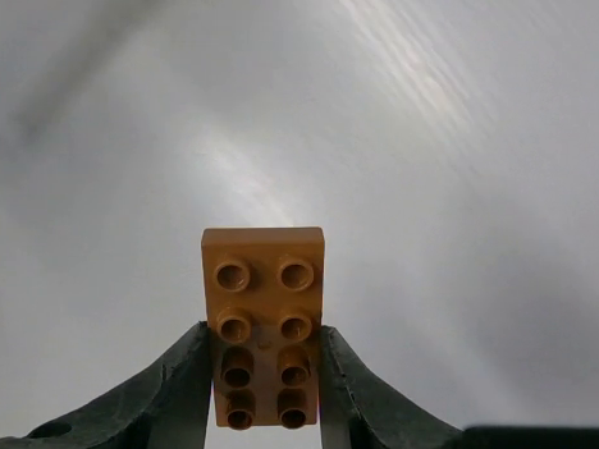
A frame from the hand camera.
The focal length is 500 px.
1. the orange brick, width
29 millimetres
